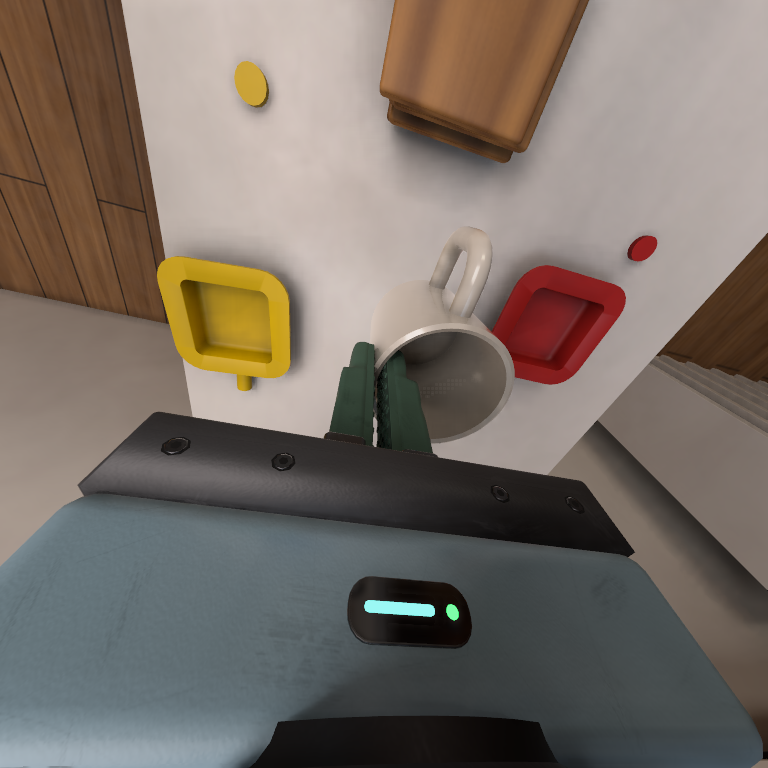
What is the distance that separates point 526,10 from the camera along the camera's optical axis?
15.2 cm

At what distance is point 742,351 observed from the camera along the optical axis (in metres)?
1.220

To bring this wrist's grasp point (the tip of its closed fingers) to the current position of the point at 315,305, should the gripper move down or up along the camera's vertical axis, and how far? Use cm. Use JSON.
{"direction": "up", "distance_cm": 7.8}

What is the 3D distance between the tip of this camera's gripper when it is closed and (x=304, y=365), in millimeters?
230

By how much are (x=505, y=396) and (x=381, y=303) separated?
0.102 metres

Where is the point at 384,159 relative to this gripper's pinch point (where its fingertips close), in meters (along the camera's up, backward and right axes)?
(0.187, -0.091, 0.005)

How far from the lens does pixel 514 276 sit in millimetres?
301

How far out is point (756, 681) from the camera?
22.42 inches

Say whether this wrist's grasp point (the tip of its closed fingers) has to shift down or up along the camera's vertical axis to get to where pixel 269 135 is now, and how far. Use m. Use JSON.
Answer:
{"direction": "up", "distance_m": 0.199}

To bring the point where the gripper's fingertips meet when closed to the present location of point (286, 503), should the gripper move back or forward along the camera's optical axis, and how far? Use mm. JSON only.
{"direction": "back", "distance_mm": 102}

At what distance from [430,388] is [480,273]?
0.097 metres

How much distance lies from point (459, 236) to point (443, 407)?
10.0 centimetres

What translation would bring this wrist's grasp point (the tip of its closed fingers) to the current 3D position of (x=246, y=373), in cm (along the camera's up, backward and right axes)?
(0.0, -17.7, -16.1)

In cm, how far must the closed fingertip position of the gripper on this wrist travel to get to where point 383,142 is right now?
21.4

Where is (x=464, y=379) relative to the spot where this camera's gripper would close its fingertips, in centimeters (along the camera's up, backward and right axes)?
(-1.0, -3.4, 5.9)

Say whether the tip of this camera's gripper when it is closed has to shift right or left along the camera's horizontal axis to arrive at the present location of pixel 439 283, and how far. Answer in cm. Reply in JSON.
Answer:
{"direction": "right", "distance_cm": 4.0}

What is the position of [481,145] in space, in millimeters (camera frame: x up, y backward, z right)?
(185, -212, 76)

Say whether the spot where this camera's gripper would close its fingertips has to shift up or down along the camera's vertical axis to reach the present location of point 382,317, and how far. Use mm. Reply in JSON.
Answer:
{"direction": "up", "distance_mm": 28}

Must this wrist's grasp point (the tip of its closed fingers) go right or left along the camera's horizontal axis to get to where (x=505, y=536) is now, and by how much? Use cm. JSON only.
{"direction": "right", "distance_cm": 2.9}

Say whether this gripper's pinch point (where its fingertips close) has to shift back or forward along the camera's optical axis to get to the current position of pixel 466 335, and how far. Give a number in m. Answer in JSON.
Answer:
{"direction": "forward", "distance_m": 0.043}
